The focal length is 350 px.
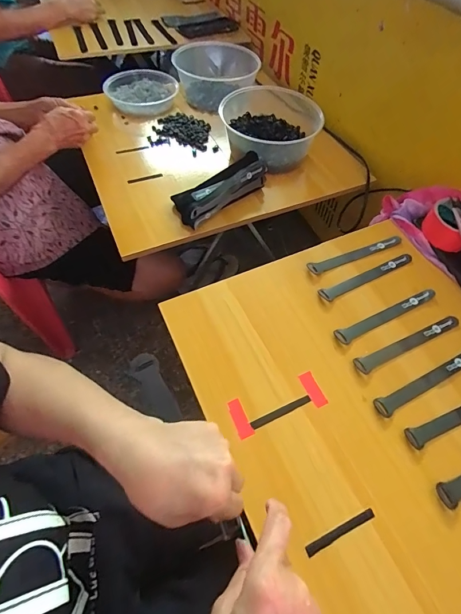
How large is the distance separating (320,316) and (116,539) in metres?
0.387

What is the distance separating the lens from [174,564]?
18.05 inches

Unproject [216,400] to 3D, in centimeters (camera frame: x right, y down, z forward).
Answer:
(-1.4, 11.7, 47.1)

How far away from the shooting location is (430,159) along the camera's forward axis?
0.782 meters

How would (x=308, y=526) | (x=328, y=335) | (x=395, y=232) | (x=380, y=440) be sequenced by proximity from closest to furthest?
(x=308, y=526) < (x=380, y=440) < (x=328, y=335) < (x=395, y=232)

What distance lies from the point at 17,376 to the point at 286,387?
30.5 centimetres

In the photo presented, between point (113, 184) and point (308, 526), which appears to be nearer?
point (308, 526)

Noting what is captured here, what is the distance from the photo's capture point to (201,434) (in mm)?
338

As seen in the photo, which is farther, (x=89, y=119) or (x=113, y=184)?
(x=113, y=184)

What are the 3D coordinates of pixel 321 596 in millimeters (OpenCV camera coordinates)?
(94, 286, 367)

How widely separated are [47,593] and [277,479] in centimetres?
23.1

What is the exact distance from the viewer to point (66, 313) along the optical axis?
1200 mm

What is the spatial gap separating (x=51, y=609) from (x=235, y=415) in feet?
0.778

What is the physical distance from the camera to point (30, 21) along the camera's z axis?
1061 millimetres

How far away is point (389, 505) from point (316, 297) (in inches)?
11.25

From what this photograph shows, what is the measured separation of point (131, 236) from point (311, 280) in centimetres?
64.6

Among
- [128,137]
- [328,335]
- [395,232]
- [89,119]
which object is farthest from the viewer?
[128,137]

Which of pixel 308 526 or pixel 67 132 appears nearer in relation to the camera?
pixel 308 526

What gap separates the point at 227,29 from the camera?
119.9cm

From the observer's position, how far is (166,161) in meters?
0.896

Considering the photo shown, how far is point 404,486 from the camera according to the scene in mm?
411

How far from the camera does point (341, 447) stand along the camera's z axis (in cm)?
43.6

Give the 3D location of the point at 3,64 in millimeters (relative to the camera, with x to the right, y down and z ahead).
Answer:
(-776, -851, 1257)
